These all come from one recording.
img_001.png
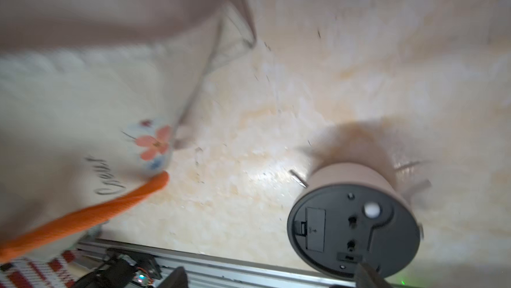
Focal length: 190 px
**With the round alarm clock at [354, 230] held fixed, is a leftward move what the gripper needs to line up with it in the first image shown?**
No

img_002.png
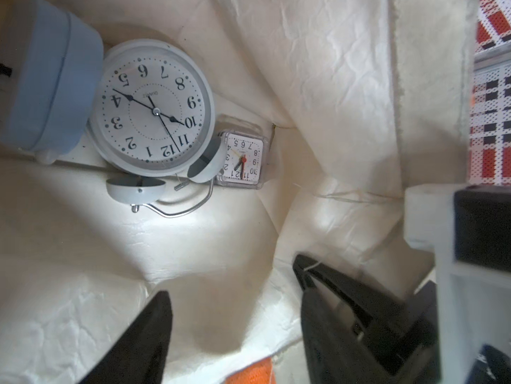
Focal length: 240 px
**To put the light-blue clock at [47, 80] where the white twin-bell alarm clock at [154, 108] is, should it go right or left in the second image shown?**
Right

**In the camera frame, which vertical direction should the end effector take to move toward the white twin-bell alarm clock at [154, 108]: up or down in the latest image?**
Up

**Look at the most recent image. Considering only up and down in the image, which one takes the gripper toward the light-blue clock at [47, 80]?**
Up

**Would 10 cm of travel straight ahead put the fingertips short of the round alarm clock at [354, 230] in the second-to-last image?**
No

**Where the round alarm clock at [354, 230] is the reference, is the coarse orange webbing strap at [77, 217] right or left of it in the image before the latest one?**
Left

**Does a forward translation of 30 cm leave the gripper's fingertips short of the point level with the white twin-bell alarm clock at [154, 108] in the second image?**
No

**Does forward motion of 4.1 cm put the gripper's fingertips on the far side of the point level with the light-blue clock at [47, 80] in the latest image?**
No

